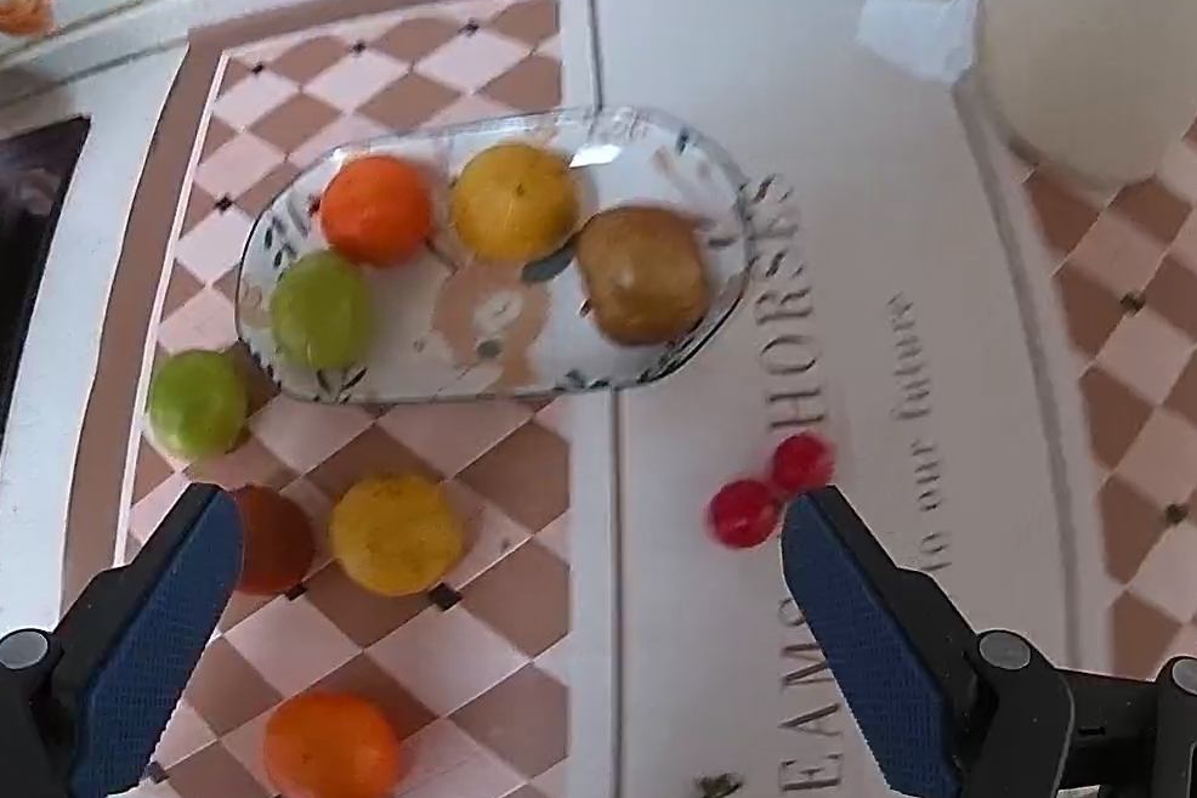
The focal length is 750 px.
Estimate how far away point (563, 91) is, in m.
0.449
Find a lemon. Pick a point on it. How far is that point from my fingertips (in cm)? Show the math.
Where the fingertips would meet: at (515, 495), depth ≈ 12.9 cm
Lemon: at (396, 528), depth ≈ 30.9 cm
Forward = object depth - fingertip depth = 30.9 - 12.9 = 18.0 cm
Right of the fingertips ≈ -5.0 cm
Down from the fingertips ≈ 6.7 cm
Distance = √(forward² + right² + down²) = √(18.0² + (-5.0)² + 6.7²) = 19.8 cm
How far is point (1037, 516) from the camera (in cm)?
28.4
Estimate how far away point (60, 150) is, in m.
0.548
